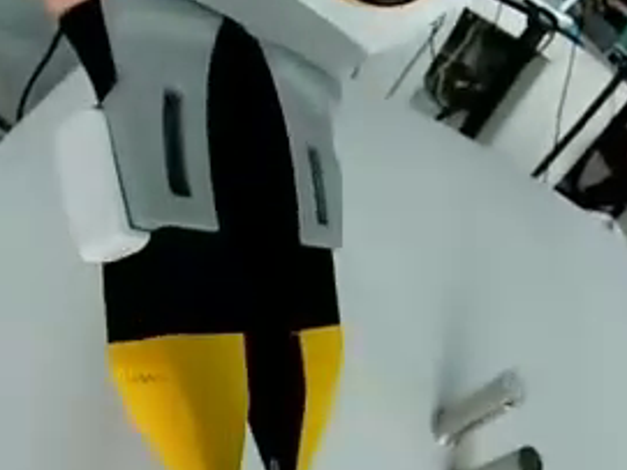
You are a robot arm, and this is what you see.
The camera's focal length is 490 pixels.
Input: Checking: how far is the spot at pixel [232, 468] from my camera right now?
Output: About 9.9 centimeters from the camera.
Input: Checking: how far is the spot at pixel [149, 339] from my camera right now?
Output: About 9.3 centimeters from the camera.
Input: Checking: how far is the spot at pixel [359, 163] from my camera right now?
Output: About 42.2 centimeters from the camera.
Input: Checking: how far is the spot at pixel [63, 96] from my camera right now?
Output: About 35.0 centimeters from the camera.
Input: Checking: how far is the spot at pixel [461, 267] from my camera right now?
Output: About 38.6 centimeters from the camera.
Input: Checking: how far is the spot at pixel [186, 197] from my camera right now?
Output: About 10.0 centimeters from the camera.
